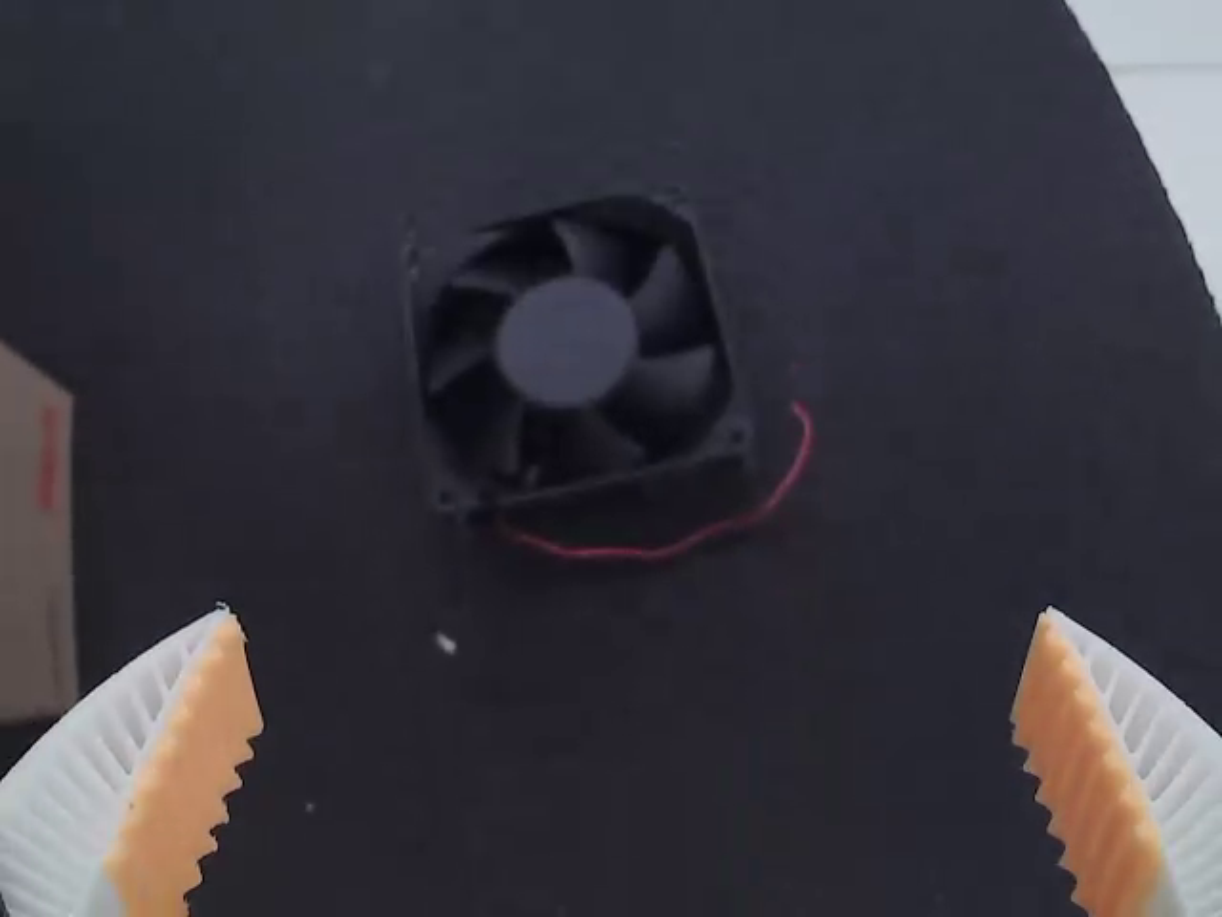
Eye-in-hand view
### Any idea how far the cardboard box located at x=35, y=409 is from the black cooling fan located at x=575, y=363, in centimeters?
Approx. 20.4cm.

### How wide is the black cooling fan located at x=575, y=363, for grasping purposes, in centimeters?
Approx. 9.3cm.

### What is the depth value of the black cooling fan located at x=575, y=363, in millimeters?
Approx. 308mm.

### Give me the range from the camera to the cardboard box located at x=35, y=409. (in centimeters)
Approx. 32.9cm.

